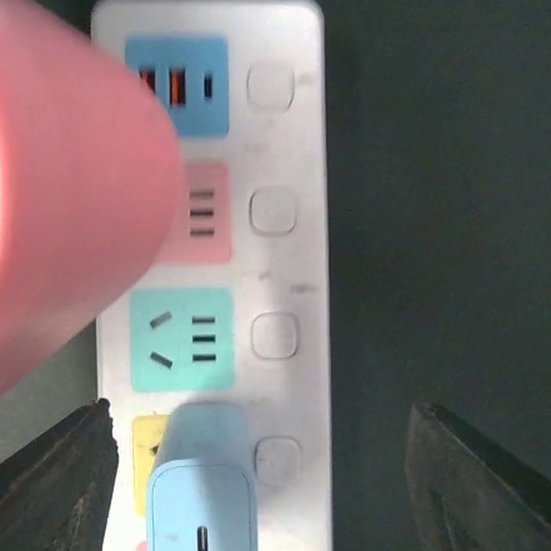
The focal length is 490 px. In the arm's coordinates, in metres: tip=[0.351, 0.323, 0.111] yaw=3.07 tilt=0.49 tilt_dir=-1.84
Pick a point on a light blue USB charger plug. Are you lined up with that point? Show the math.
Light blue USB charger plug: pixel (200, 487)
Going straight down, the gripper lands at: (240, 365)
Error right in the image ≈ -0.013 m
Error up in the image ≈ -0.021 m
Image right, in the arm's axes = (cos(yaw), sin(yaw)) = (cos(3.07), sin(3.07)) = (-0.997, 0.072)
Image up, in the arm's axes = (-sin(yaw), cos(yaw)) = (-0.072, -0.997)
Move = error right × image right + error up × image up = -0.013 × (-0.997, 0.072) + (-0.021) × (-0.072, -0.997) = (0.014, 0.020) m
New position = tip + move = (0.351, 0.323) + (0.014, 0.020) = (0.365, 0.343) m
Length of the move = √(0.014² + 0.020²) = 0.024 m
Lined up (within 0.02 m)? 0.024 ≥ 0.02, so no
